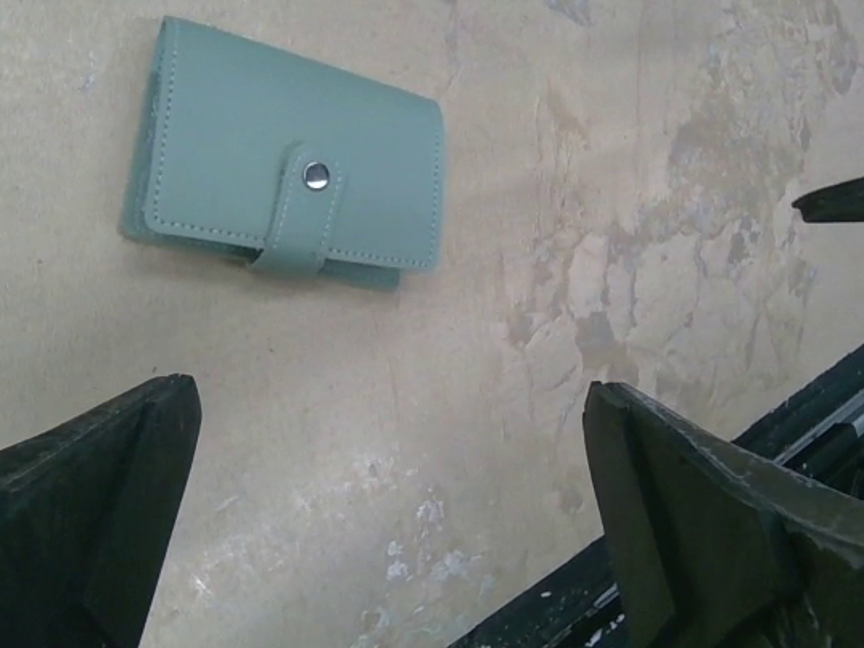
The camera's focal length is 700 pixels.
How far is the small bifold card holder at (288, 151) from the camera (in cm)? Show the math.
Real size ≈ 7.7 cm
Edges: (266, 271), (319, 64)
Size in the image = √((319 − 266)² + (271 − 64)²) = 214 px
Distance = focal length × real size ÷ size in the image = 700 × 7.7 ÷ 214 = 25.2 cm
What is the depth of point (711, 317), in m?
0.382
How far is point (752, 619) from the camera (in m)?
0.076
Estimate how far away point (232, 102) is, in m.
0.225
